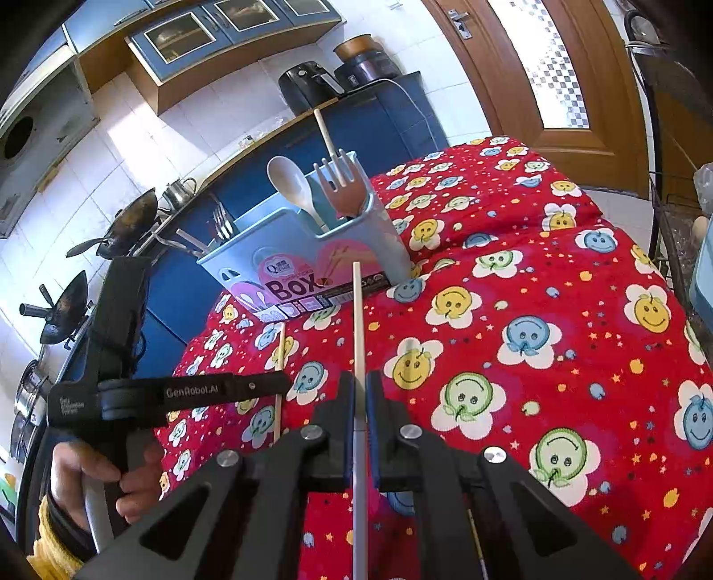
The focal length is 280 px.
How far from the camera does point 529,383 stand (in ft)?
0.385

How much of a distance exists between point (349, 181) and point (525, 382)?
154 mm

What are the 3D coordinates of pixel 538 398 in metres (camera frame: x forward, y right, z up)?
(0.109, 0.090, -0.044)

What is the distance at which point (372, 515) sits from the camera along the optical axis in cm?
11.1

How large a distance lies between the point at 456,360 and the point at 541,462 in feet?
0.256

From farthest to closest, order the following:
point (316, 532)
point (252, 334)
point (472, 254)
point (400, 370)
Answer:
1. point (252, 334)
2. point (472, 254)
3. point (400, 370)
4. point (316, 532)

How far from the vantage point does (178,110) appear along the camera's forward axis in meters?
0.836

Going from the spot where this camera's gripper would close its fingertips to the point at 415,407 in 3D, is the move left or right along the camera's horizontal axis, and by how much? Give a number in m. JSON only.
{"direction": "right", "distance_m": 0.032}

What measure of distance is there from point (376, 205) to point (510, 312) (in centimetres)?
13.1

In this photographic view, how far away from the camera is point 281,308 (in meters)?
0.279

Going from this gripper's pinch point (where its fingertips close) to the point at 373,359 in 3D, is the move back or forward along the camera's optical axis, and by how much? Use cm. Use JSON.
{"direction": "forward", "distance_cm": 5.9}

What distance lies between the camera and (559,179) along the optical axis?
210 mm

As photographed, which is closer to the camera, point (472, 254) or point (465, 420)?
point (465, 420)

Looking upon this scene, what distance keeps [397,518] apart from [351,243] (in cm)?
18.8

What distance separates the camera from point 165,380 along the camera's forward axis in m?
0.110

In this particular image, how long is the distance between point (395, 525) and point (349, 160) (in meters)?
0.205

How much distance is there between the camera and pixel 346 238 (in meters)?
0.207

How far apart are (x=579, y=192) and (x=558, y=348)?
186 millimetres

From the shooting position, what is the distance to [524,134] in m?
0.973

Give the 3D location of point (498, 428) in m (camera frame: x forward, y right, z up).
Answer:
(0.112, 0.069, -0.057)

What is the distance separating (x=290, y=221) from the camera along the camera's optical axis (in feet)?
0.646

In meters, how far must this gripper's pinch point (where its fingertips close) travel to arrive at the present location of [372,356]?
0.061

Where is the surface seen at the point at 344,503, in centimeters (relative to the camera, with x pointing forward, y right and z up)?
(12.4, -0.7, -10.7)

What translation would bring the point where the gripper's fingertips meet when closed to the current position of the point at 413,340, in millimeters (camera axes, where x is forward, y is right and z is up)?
(51, 37, 16)

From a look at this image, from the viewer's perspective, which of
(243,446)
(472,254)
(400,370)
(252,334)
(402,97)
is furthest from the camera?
(402,97)

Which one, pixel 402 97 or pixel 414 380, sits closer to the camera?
pixel 414 380
